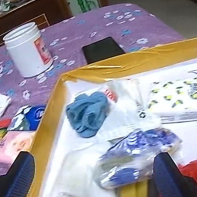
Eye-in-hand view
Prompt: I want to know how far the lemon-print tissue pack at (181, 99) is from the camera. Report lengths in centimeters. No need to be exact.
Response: 23 centimeters

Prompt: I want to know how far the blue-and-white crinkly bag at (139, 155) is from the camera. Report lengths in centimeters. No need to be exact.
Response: 17 centimeters

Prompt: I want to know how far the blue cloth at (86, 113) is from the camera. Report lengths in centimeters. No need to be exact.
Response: 25 centimeters

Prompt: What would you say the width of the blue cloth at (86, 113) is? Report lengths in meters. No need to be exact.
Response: 0.06 meters

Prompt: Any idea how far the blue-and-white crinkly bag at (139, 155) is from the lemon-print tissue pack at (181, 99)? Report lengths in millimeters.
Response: 94 millimeters

